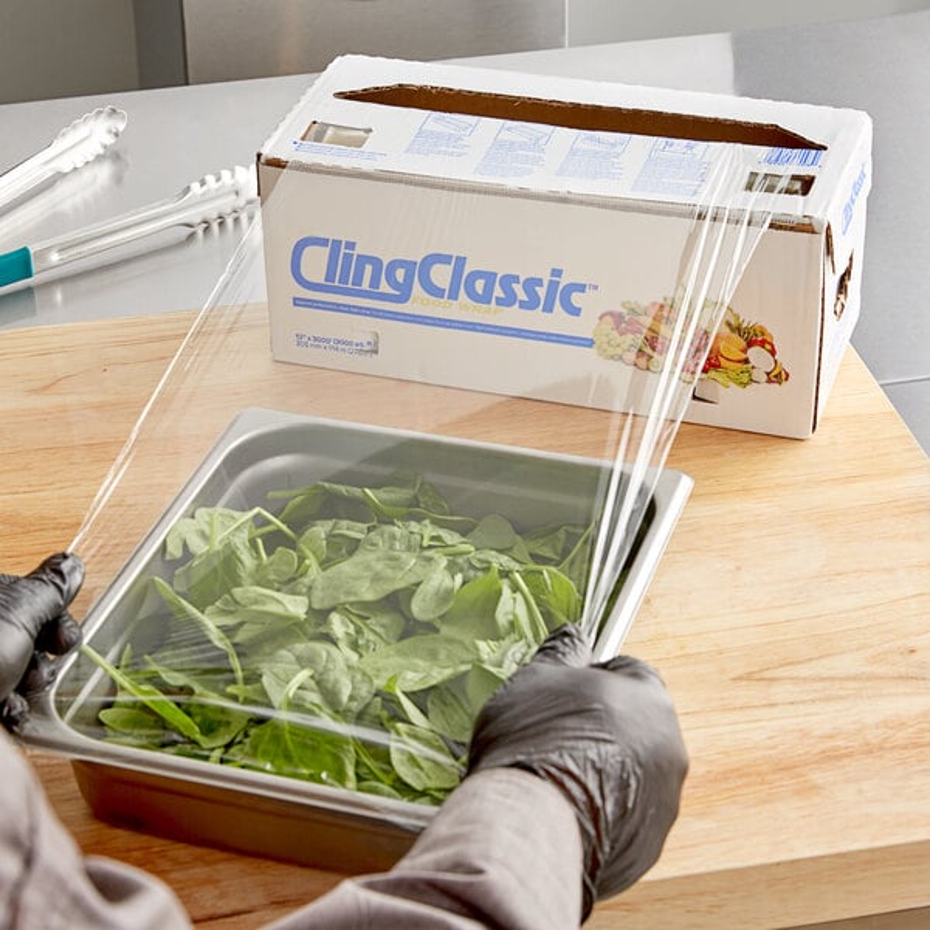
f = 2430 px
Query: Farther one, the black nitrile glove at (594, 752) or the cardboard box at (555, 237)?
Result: The cardboard box.
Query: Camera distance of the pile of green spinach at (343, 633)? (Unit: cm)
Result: 120.8 centimetres.
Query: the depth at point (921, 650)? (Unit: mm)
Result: 1289 millimetres.
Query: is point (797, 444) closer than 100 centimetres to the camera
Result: Nope.
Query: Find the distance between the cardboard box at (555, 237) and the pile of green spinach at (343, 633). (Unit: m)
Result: 0.310 metres.
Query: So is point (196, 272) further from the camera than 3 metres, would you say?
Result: Nope.
